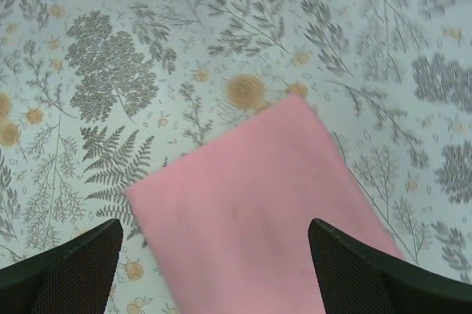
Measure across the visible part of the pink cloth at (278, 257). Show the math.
Physical size ~ 21.0 cm
Endpoints: (181, 312), (369, 207)
Size in the image = sqrt((369 - 181)**2 + (312 - 207)**2) = 215 px
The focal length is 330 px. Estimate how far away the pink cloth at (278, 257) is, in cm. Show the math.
Distance from the camera = focal length * physical size / size in the image = 330 * 21.0 / 215 = 32.2 cm
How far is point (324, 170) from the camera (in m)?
0.32
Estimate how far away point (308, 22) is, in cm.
35.4
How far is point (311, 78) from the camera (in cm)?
34.3
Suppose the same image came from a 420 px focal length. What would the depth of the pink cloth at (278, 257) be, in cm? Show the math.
Distance from the camera = focal length * physical size / size in the image = 420 * 21.0 / 215 = 41.0 cm
